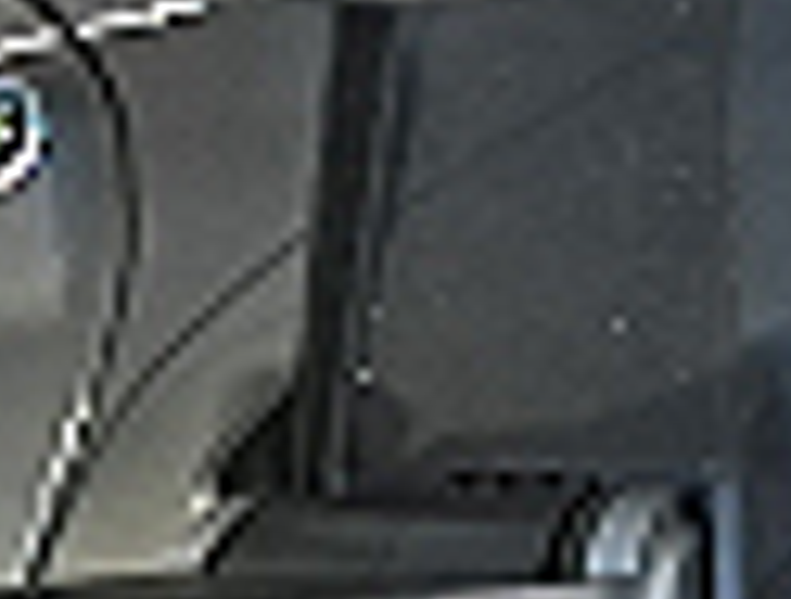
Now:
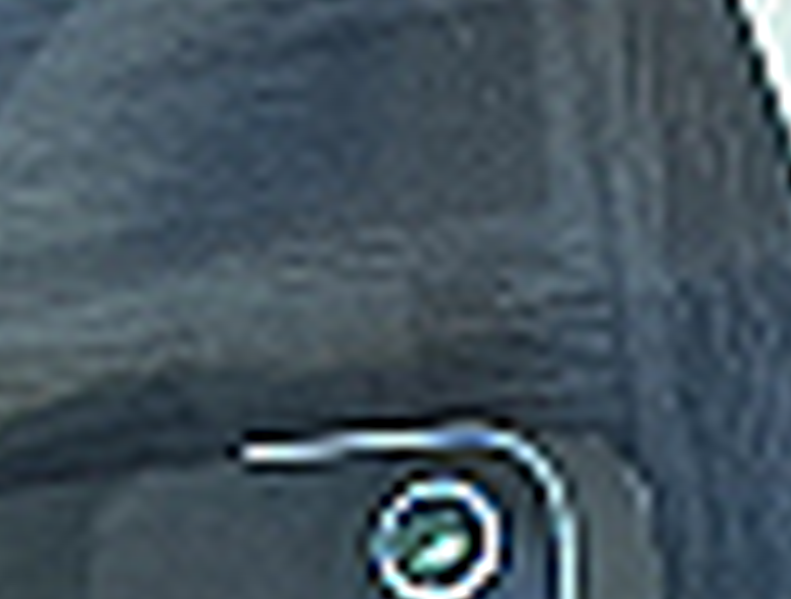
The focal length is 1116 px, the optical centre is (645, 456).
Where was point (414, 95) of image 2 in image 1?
out of view
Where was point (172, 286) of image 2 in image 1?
out of view
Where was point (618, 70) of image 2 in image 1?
out of view
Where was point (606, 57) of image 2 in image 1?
out of view
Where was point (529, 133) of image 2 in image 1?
out of view
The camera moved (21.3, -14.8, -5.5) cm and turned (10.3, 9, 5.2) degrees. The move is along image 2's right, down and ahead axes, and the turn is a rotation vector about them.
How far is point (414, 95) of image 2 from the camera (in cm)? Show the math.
Same point in image 1: out of view, so can't triangulate
Depth ≈ 81.9 cm
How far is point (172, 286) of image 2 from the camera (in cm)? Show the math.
Same point in image 1: out of view, so can't triangulate
Depth ≈ 82.8 cm
